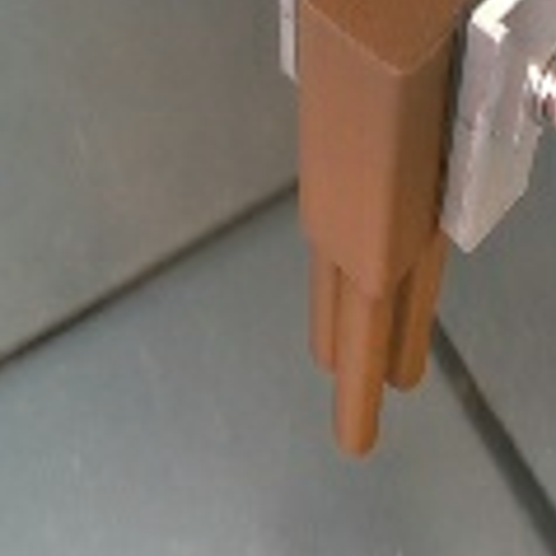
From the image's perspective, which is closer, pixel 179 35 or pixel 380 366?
pixel 380 366

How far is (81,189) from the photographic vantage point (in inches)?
11.91

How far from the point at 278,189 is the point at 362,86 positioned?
22.1cm

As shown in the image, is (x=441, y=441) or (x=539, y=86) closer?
(x=539, y=86)

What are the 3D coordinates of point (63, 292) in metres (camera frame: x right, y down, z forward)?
(-0.086, 0.004, 0.306)

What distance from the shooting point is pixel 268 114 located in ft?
1.061

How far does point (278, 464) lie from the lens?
283 millimetres

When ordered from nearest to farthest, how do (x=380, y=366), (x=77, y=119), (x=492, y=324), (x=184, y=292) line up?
(x=380, y=366)
(x=492, y=324)
(x=77, y=119)
(x=184, y=292)

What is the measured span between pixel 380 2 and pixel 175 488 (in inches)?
7.87

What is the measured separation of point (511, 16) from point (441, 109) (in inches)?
0.65

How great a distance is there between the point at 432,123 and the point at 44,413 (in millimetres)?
224

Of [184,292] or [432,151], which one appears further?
[184,292]

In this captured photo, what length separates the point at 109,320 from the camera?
0.315 meters

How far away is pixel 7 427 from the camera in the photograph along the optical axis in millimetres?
296

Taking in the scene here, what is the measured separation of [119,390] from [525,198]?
17.0cm

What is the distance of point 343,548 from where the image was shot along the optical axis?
0.267 m

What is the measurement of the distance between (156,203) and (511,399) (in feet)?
0.513

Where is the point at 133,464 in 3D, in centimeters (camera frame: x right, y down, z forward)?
(-5.4, 5.4, 28.7)

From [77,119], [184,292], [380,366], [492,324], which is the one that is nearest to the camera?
[380,366]

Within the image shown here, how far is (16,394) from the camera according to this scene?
303 mm

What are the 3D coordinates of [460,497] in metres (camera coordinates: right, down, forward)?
(0.069, 0.062, 0.273)

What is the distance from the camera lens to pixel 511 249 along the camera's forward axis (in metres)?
0.275

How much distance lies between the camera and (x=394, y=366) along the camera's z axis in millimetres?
176
